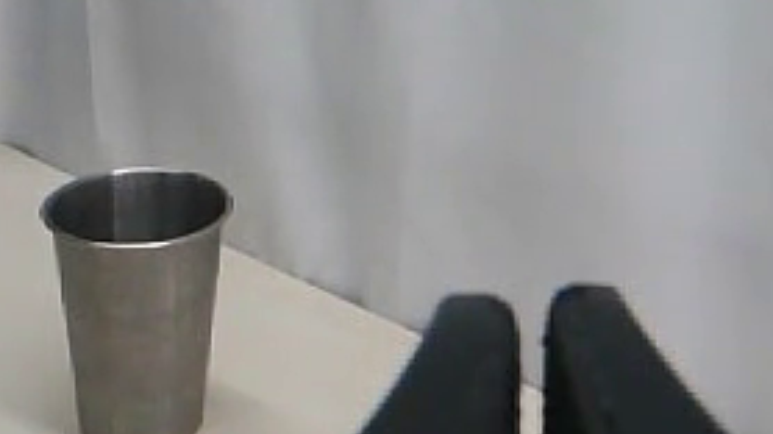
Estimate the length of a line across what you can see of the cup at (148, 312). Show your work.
Physical span ≈ 7.0 cm
Edge pixels: (65, 312), (212, 312)
Span in pixels = 212 - 65 = 147 px
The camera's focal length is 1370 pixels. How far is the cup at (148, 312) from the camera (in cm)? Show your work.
Distance = focal length · physical span / span in pixels = 1370 · 7.0 / 147 = 65.2 cm
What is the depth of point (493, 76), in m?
0.740
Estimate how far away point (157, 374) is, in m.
0.673
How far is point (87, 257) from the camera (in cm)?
64.6
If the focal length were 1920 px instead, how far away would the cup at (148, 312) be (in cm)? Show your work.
Distance = focal length · physical span / span in pixels = 1920 · 7.0 / 147 = 91.4 cm
